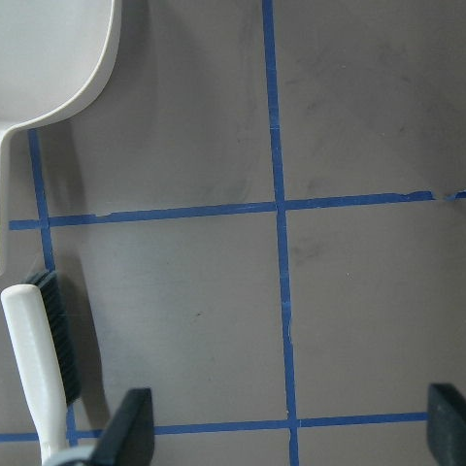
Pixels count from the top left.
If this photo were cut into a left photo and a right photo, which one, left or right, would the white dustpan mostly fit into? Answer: Left
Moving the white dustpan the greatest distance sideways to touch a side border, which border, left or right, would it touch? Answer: Right
